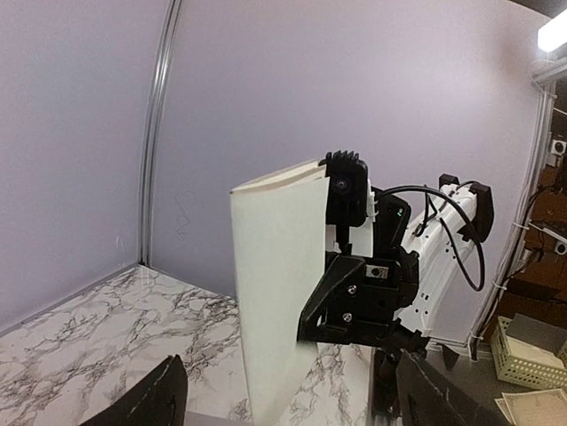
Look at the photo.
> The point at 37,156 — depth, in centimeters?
The point at 37,156 sits about 48.5 centimeters away.
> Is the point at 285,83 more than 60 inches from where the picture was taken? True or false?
false
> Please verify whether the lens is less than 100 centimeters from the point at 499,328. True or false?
true
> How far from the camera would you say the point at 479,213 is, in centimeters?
Close to 41.1 centimeters.
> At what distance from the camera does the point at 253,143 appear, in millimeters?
It's roughly 750 millimeters from the lens.
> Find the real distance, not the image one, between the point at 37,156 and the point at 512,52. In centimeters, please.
The distance is about 111.3 centimeters.
